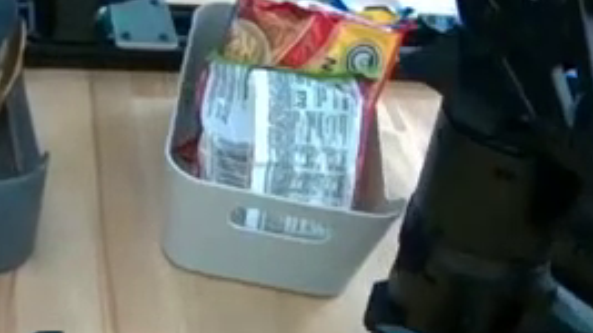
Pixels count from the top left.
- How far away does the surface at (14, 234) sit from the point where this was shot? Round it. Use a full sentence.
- The photo places the surface at (14, 234) at a depth of 38 cm.
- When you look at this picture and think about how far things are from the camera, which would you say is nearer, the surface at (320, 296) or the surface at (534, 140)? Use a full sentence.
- In the comparison between the surface at (320, 296) and the surface at (534, 140), the closer to the camera is the surface at (534, 140).
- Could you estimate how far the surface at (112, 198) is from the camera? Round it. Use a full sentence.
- The surface at (112, 198) lies at roughly 47 cm from the camera.
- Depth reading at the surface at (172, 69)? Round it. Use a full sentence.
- The surface at (172, 69) appears at a camera distance of 59 cm.
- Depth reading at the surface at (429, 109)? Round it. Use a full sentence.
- As far as I can tell, the surface at (429, 109) is 64 cm from the camera.
